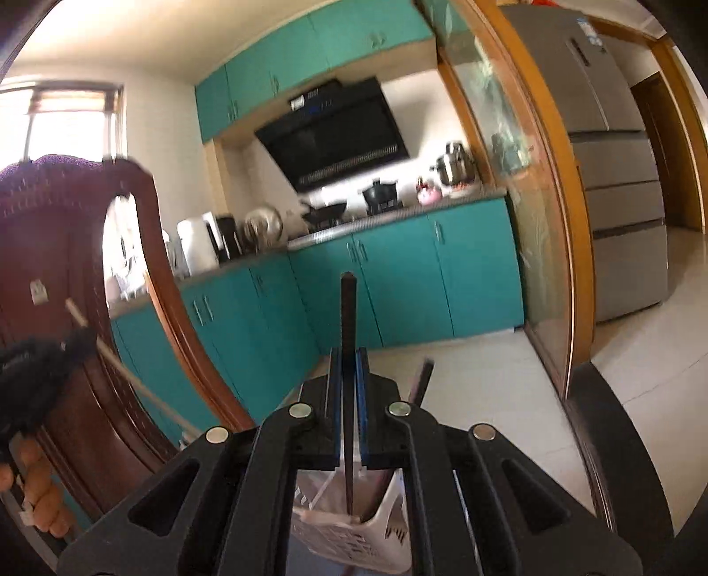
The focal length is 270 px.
- From the camera's point of view, is point x=530, y=253 more than 2 metres away? Write 1 for yes and 0 for no.
- 0
- From the camera's point of view, is point x=286, y=423 more than 0.05 metres away? Write 1 for yes and 0 for no.
- 1
- From the camera's point of view, is point x=354, y=99 more than 3 metres away? Write 1 for yes and 0 for no.
- 0
- From the camera's point of view, is point x=326, y=117 more than 3 metres away? Write 1 for yes and 0 for no.
- 0
- From the camera's point of view, is point x=516, y=122 more than 0.4 metres away? Write 1 for yes and 0 for no.
- 1
- From the camera's point of view, is point x=411, y=59 more than 2 metres away? Write 1 for yes and 0 for no.
- 0
- How far is point x=289, y=57 from where the picture was taken?
- 1.30 metres.
- Tell me how far it is between point x=530, y=253 and point x=286, y=423.
- 1.27 metres.
